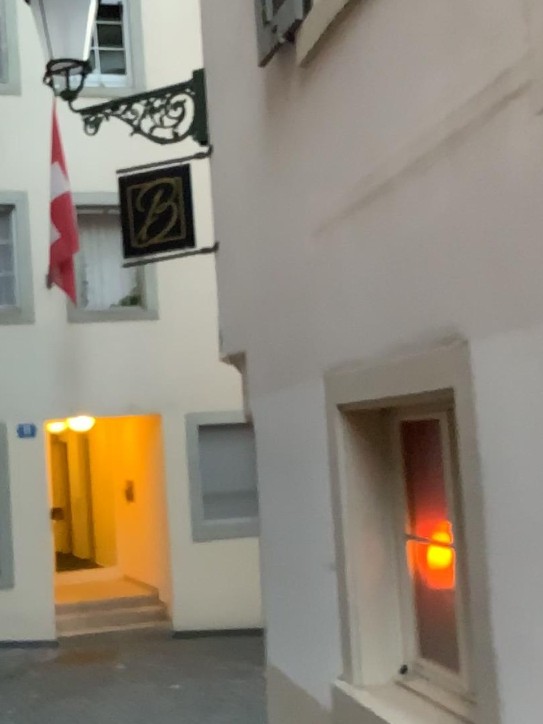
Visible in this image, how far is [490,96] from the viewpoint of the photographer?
9.00ft

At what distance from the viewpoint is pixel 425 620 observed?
12.7 ft

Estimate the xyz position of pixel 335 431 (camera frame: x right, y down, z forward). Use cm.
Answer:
(25, 27, 430)

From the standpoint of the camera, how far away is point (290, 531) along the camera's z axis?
4.68 meters

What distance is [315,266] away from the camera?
4.25 m

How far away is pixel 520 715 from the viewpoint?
2.72 metres

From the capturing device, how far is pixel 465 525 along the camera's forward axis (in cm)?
303

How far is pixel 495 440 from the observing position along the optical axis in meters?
2.82

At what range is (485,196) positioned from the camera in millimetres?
2813

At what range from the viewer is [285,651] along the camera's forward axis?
188 inches

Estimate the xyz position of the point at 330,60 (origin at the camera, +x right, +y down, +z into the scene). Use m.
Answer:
(0.22, -1.12, 4.05)
